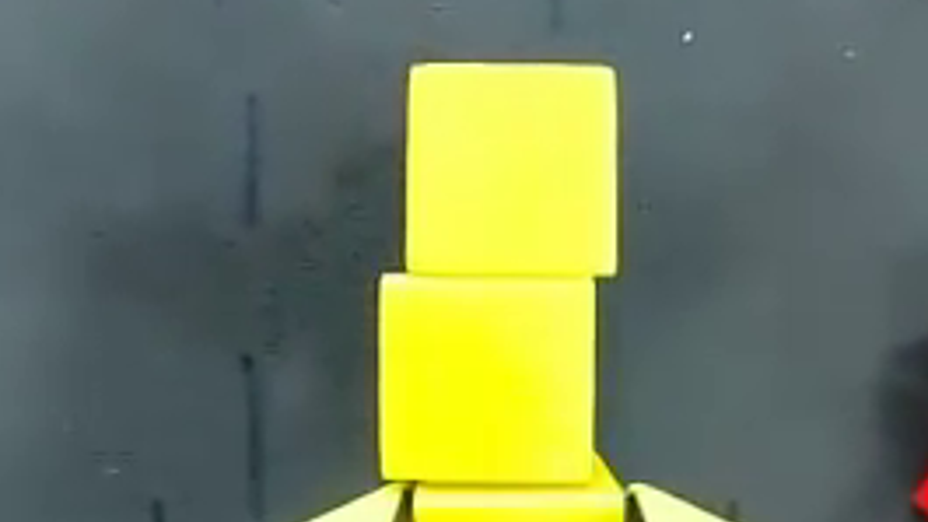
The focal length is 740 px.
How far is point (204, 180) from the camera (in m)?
0.192
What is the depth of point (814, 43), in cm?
19.8
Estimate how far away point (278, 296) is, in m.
0.190
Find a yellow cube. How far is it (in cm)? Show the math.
Location: (509, 145)
Edge pixels: (511, 64), (511, 275)
Apparent size = 275 - 64 = 211 px
Actual size ~ 3.0 cm
Depth = focal length * actual size / apparent size = 740 * 3.0 / 211 = 10.5 cm
